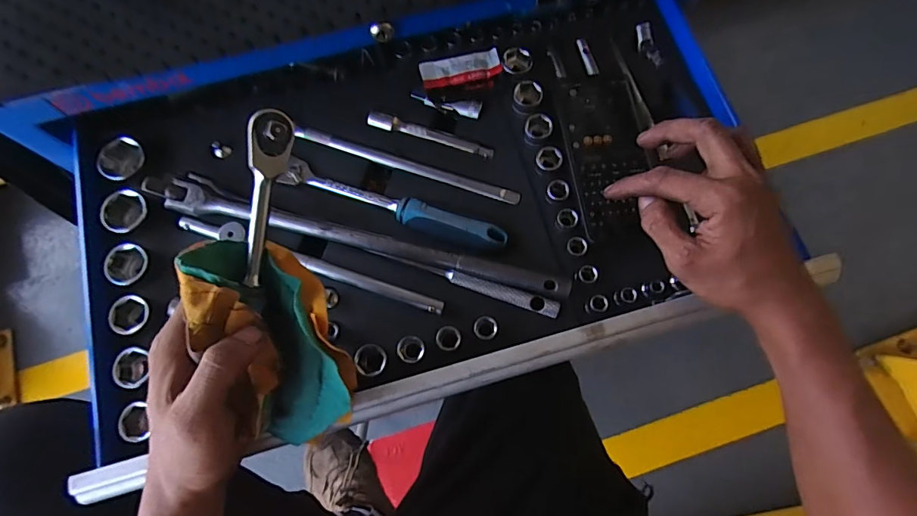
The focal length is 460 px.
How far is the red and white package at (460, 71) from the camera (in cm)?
46.1
